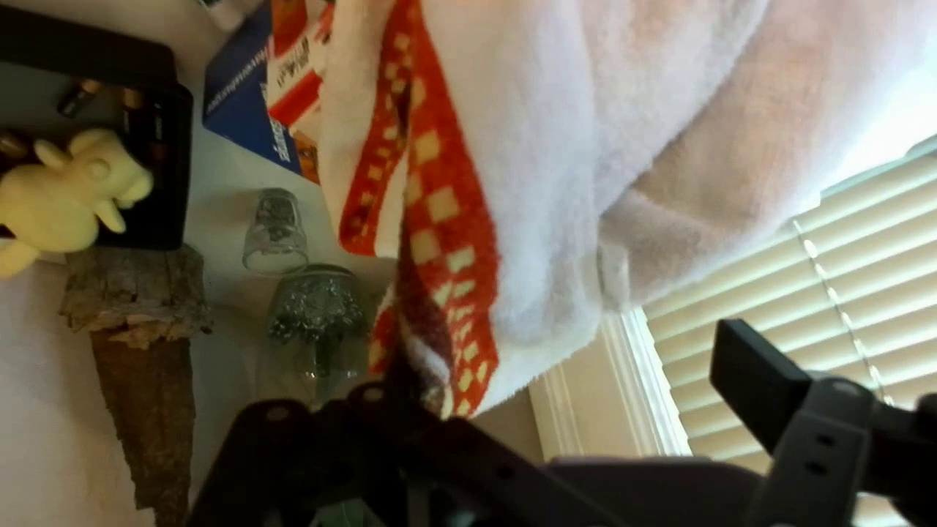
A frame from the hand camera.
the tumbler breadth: 4.5 centimetres.
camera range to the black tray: 35.1 centimetres.
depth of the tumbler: 43.7 centimetres.
